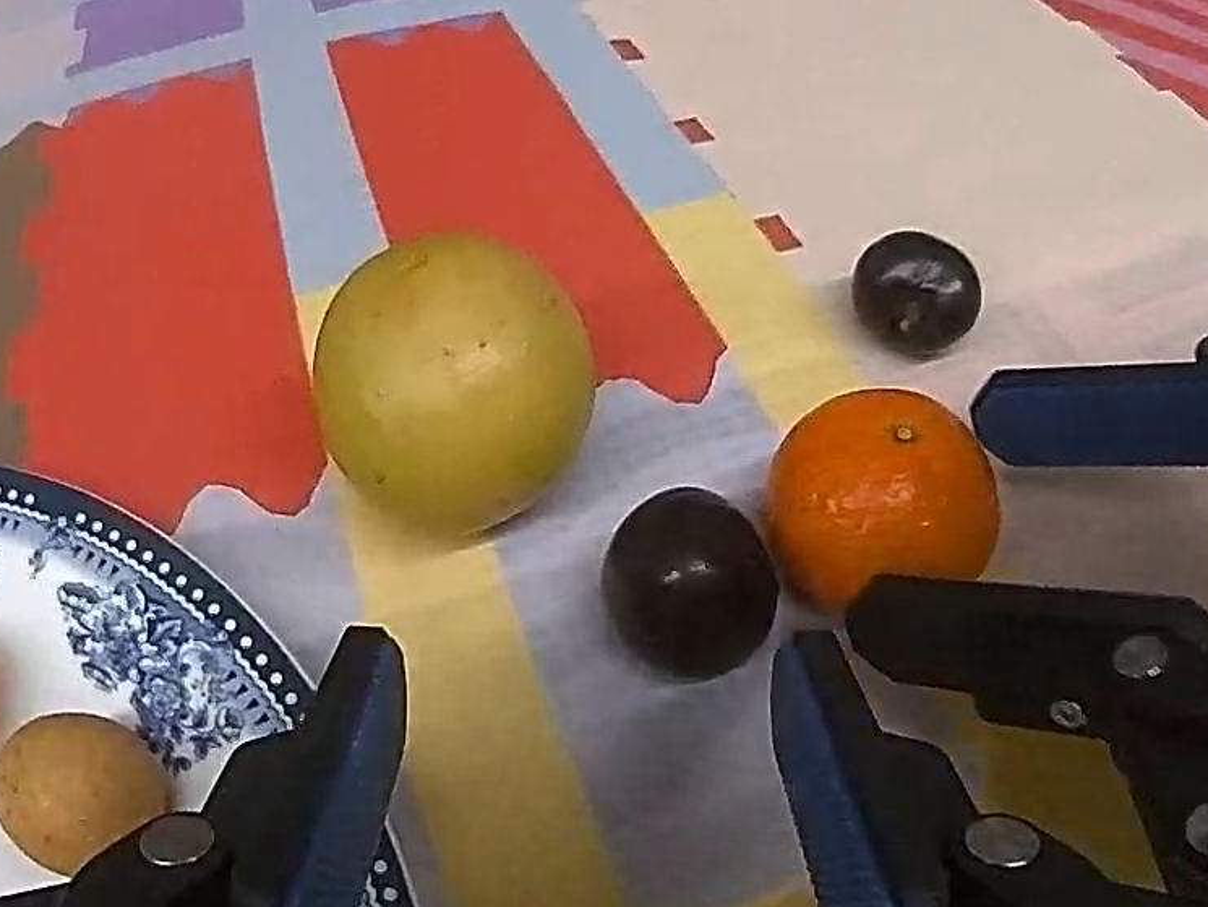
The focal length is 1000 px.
Q: If someone pokes the left side of the green fruit near column 449, row 370 from the camera's perspective, does it slide farther or closer with respect to the orange near column 882, row 479?
A: farther
B: closer
A: B
Q: Looking from the camera, where would a wedge on the orange near column 882, row 479 stop it from drifting sideways into the green fruit near column 449, row 370, left or right?
A: left
B: right
A: A
